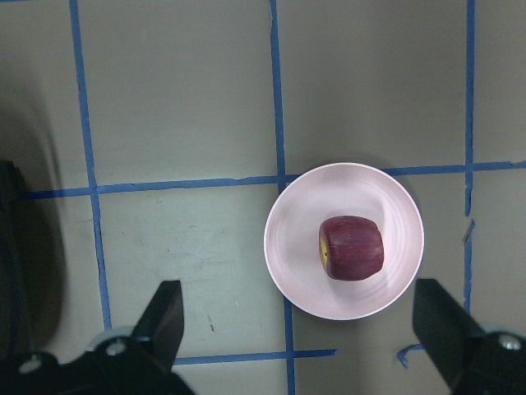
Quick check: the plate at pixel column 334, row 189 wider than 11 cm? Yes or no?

yes

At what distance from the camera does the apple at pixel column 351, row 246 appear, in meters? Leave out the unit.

0.417

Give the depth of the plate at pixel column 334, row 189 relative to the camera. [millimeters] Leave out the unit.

485

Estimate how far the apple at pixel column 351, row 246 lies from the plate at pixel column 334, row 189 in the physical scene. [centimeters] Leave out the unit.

9.3

